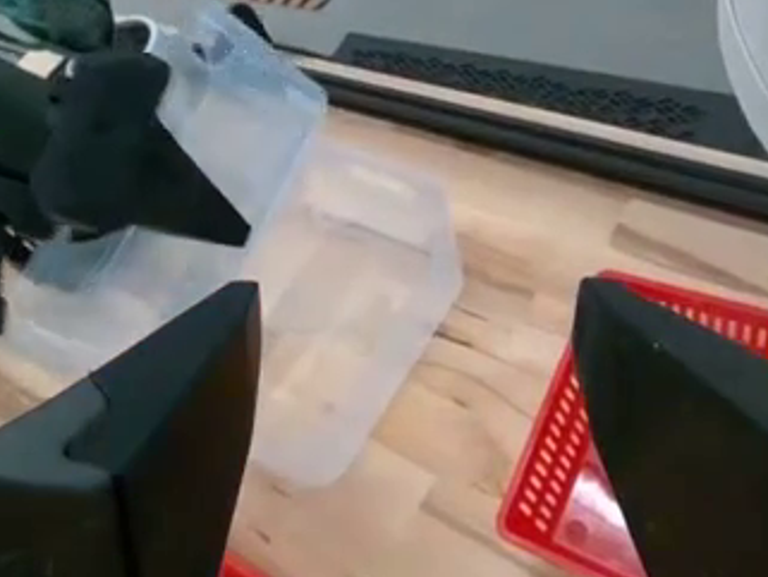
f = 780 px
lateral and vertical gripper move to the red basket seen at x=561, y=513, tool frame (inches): 3.8 right, 9.3 down
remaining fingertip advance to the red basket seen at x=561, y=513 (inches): 8.3
